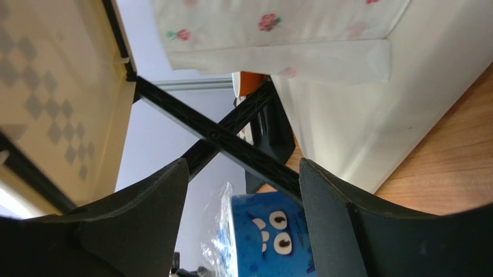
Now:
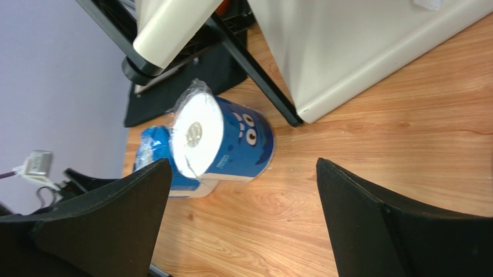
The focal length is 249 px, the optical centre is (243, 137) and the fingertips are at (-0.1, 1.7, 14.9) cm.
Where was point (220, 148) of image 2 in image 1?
[239, 274]
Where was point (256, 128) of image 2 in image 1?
[291, 228]
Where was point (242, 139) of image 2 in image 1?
[268, 253]
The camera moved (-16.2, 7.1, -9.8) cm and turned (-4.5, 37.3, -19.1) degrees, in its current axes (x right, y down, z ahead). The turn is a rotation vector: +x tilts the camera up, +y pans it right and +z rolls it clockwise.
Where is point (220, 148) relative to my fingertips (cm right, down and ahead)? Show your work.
Match in image 1: (239, 274)
Lens distortion: small
Corrected for the turn = (239, 274) rotated by (4.5, -37.3, 19.1) degrees = (-8, 247)
Disparity in x = -8 - 220 = -228 px
Pixels from centre = -8 - 243 = -251 px
Depth = (focal length * move right - pixels from centre * move ahead) / disparity = (249 * (-16.2) - (-251) * (-9.8)) / (-228) = (-4033.8 - 2459.8) / (-228) = -6493.6 / (-228) = 28.5 cm
Right of the camera = (x - centre x) * depth / focal length = (220 - 243) * 28.5 / 249 = -2.6 cm
Down from the camera = (y - centre y) * depth / focal length = (148 - 137) * 28.5 / 249 = 1.3 cm
Offset = (right, down, depth) - fingertips = (-2.6, 1.3, 28.5) - (-0.1, 1.7, 14.9) = (-2.5, -0.4, 13.6) cm
Between the fingers? no
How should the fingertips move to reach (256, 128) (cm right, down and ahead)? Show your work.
Match in image 1: (291, 228)
Lens distortion: small
Corrected for the turn = (291, 228) rotated by (4.5, -37.3, 19.1) degrees = (89, 199)
Disparity in x = 89 - 256 = -167 px
Pixels from centre = 89 - 243 = -154 px
Depth = (focal length * move right - pixels from centre * move ahead) / disparity = (249 * (-16.2) - (-154) * (-9.8)) / (-167) = (-4033.8 - 1509.2) / (-167) = -5543 / (-167) = 33.2 cm
Right of the camera = (x - centre x) * depth / focal length = (256 - 243) * 33.2 / 249 = 1.7 cm
Down from the camera = (y - centre y) * depth / focal length = (128 - 137) * 33.2 / 249 = -1.2 cm
Offset = (right, down, depth) - fingertips = (1.7, -1.2, 33.2) - (-0.1, 1.7, 14.9) = (1.8, -2.9, 18.3) cm
Between the fingers? no
